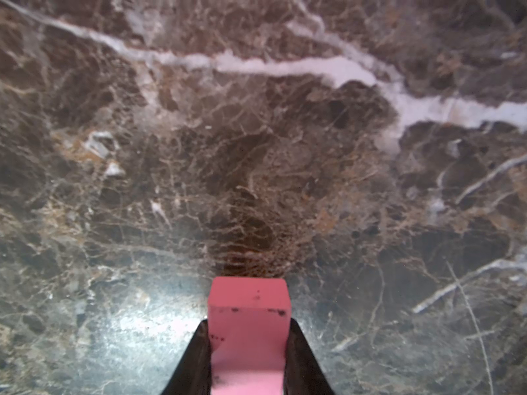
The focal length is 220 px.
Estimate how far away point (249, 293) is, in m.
0.080
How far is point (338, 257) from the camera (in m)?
0.095
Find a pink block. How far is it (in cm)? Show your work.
Location: (248, 303)
Opposite edges: (209, 335), (288, 335)
Span in pixels = 288 - 209 = 79 px
True span: about 2.8 cm
Depth = focal length * true span / span in pixels = 220 * 2.8 / 79 = 7.8 cm
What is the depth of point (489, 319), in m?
0.101
